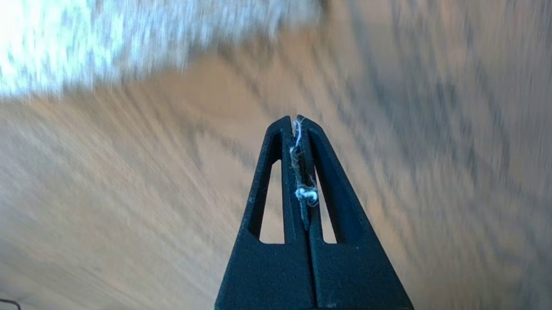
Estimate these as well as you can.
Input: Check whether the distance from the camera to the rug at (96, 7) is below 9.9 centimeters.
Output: No
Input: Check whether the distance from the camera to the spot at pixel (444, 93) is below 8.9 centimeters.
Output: No
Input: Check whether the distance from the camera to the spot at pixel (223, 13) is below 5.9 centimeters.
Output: No
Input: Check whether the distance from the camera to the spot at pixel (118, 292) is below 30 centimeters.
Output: No
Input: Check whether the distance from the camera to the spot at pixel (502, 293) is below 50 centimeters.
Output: Yes
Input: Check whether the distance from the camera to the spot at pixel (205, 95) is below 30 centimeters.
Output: Yes
